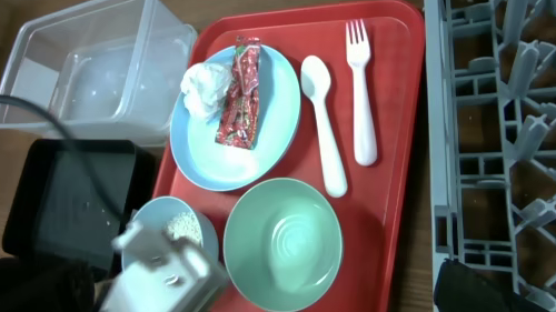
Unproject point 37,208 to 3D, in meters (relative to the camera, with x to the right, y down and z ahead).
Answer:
(-0.403, 0.087, 0.588)

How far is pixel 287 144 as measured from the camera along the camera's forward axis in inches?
15.31

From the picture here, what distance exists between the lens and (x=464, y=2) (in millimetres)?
354

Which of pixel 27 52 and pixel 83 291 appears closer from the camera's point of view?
pixel 83 291

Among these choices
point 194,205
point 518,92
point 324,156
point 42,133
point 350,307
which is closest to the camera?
point 518,92

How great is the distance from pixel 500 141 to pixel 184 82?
332mm

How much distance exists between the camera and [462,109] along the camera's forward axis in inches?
13.19

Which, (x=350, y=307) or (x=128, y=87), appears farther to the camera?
(x=128, y=87)

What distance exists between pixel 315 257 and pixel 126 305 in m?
0.186

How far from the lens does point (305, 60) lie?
1.332 ft

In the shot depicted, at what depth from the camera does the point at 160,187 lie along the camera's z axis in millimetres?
463

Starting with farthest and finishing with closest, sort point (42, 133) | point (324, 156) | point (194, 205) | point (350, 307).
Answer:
point (42, 133), point (194, 205), point (324, 156), point (350, 307)

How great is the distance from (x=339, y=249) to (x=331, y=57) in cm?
21.6

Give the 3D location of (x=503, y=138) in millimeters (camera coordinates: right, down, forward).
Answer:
(184, -15, 300)

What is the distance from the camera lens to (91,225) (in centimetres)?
52.2

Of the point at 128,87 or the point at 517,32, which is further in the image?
the point at 128,87

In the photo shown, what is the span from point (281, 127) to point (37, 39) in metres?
0.479

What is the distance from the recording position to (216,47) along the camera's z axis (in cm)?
49.5

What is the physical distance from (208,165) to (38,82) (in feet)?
1.265

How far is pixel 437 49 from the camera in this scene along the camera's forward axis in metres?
0.256

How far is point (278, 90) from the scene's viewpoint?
424 mm

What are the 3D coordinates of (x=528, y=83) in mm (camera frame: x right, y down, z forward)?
(188, -54, 274)

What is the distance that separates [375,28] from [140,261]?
1.073 feet
